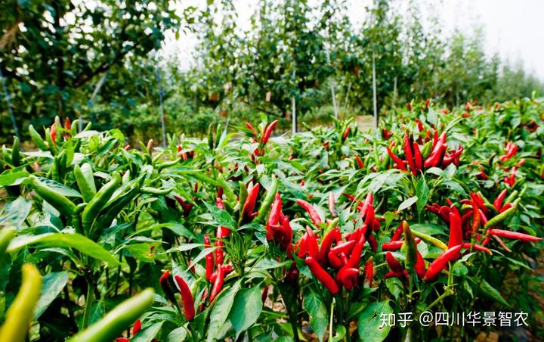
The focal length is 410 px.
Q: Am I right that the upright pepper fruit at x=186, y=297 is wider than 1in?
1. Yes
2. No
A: 2
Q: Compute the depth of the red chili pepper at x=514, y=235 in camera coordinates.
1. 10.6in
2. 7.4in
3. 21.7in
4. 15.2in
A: 3
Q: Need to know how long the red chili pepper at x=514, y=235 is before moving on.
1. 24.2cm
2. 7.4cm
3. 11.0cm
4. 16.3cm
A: 2
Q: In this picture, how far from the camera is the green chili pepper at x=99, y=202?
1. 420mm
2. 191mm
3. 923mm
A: 1
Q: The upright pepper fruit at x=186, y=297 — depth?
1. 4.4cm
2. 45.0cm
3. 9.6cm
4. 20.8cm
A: 2
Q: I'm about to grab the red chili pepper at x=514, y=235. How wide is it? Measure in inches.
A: 0.4in
